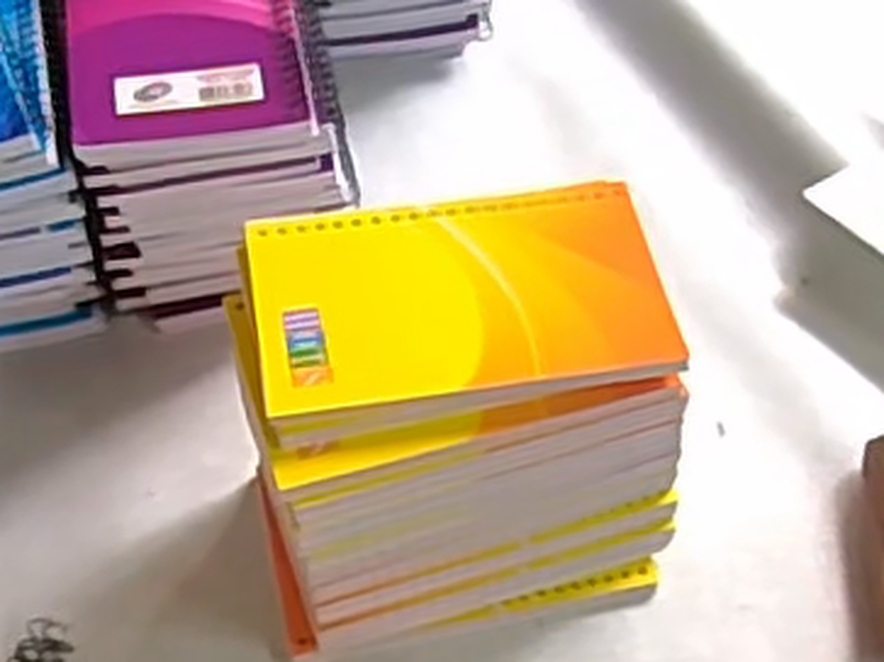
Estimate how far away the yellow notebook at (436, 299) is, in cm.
43.5
